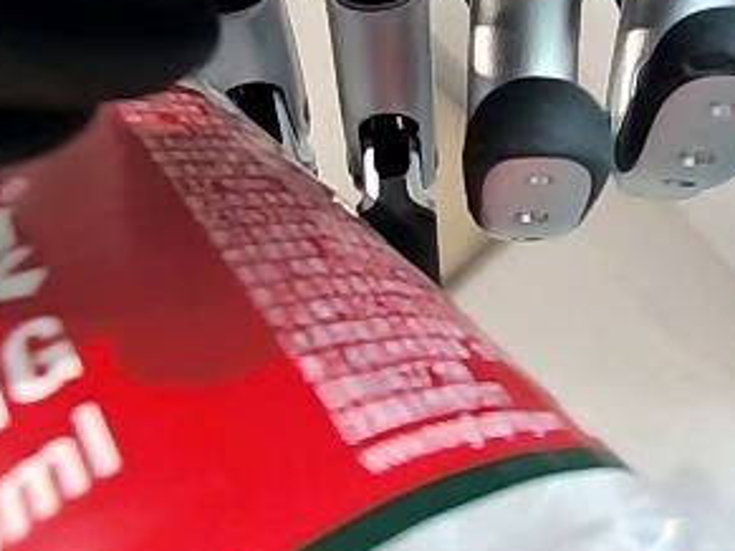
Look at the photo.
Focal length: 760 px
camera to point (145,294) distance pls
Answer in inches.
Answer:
2.7 in.
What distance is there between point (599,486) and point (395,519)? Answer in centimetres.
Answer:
2.2 cm.
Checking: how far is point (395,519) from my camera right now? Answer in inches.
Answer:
2.3 in.
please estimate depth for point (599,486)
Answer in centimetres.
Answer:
7.1 cm.
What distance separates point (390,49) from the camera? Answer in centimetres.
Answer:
11.4 cm.
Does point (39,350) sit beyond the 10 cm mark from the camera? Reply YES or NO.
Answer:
NO.
